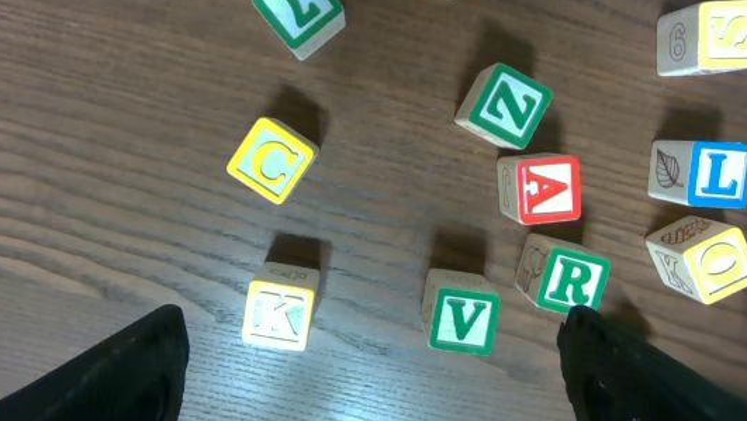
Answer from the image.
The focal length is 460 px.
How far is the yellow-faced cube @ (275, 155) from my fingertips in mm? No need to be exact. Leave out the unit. 123
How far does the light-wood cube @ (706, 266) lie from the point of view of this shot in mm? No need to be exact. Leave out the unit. 213
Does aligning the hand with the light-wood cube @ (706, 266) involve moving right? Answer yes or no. yes
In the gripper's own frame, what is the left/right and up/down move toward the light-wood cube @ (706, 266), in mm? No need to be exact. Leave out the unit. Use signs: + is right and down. (159, 62)
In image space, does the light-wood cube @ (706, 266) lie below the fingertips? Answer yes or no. no
